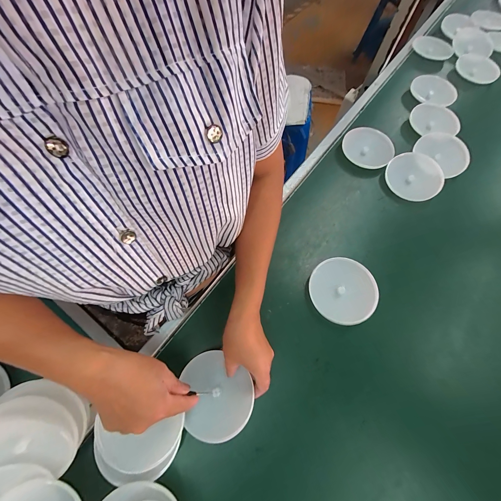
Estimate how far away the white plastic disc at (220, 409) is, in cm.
35.1
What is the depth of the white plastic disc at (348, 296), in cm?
41.4
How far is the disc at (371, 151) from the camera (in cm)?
53.4
